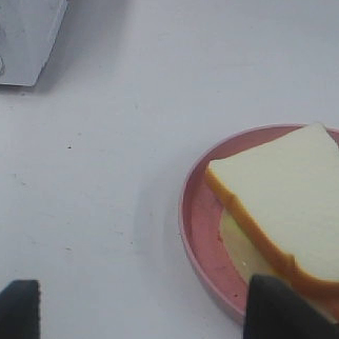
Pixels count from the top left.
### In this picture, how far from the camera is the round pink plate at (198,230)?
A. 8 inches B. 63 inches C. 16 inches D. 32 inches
C

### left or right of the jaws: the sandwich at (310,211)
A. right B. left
A

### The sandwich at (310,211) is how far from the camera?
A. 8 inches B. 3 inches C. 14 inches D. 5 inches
C

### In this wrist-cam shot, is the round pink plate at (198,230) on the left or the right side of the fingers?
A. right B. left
A

